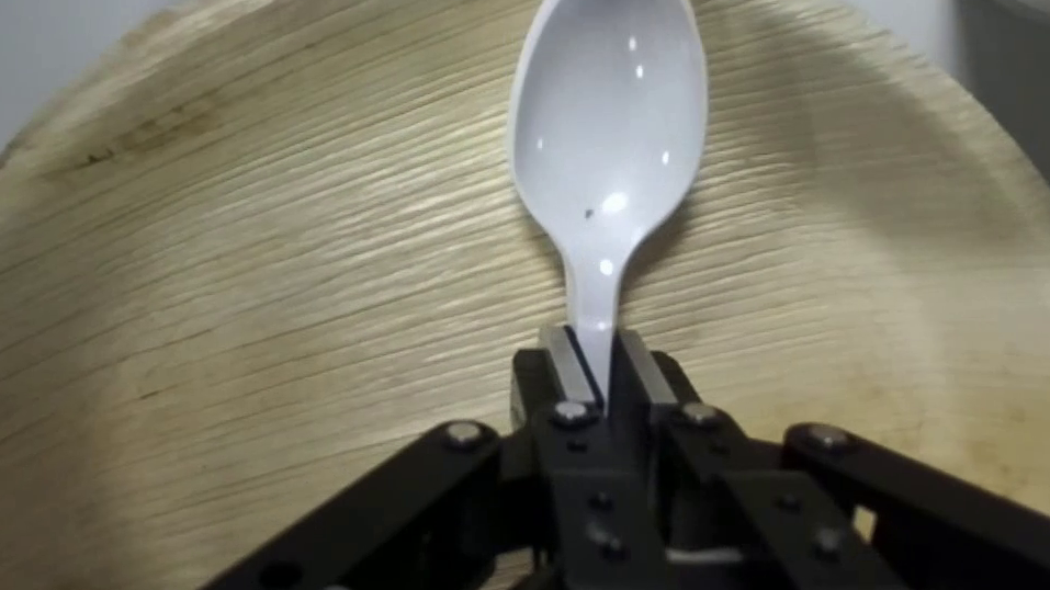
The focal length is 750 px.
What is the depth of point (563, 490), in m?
0.098
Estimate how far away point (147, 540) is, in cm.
17.1
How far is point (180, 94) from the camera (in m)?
0.145
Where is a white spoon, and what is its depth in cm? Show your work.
Pixel: (611, 102)
Edge pixels: (508, 137), (687, 193)
Span in pixels = sqrt((687 - 508)^2 + (193 - 137)^2) = 188 px
Real span ≈ 3.8 cm
Depth = focal length * real span / span in pixels = 750 * 3.8 / 188 = 15.2 cm
